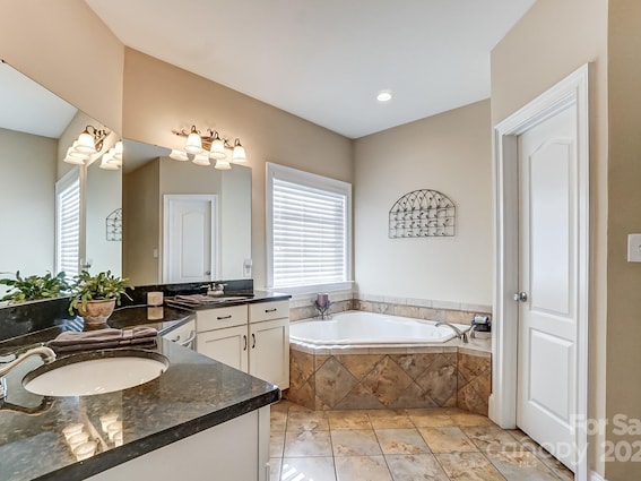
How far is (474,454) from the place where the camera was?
2.09m

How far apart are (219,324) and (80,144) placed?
1332mm

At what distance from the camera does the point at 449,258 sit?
3413 millimetres

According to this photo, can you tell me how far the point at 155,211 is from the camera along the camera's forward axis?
2590mm

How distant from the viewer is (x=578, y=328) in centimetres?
171

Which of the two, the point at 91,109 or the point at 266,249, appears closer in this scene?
the point at 91,109

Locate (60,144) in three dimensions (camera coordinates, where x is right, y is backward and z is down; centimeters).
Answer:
(-126, -172, -47)

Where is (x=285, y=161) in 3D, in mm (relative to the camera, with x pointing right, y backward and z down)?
(-348, -3514, -789)

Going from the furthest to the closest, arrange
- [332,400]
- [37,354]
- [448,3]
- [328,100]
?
1. [328,100]
2. [332,400]
3. [448,3]
4. [37,354]

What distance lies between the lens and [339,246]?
4.15 meters

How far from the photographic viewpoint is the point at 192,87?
278 centimetres

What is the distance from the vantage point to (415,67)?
267 cm

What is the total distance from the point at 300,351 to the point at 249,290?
28.3 inches

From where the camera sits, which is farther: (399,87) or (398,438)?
(399,87)

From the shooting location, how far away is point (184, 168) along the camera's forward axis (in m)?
2.76

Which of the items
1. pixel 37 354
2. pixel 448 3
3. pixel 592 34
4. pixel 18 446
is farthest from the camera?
pixel 448 3

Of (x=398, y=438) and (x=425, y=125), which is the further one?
(x=425, y=125)

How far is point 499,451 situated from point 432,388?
0.65 m

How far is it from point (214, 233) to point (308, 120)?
5.39 ft

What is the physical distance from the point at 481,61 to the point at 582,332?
1.98 metres

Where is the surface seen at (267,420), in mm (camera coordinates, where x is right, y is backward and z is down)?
(-138, -920, 469)

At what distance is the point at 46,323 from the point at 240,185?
176 centimetres

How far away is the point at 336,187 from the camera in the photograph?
4045 millimetres
